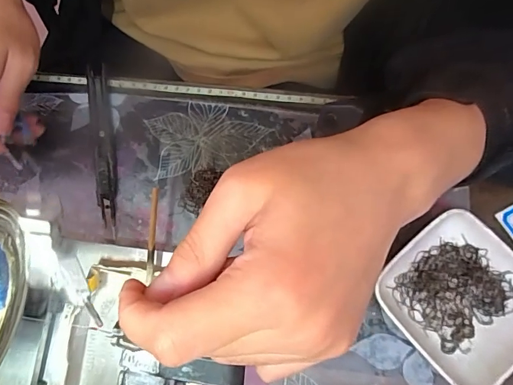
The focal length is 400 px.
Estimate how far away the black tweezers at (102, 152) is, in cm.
34.5
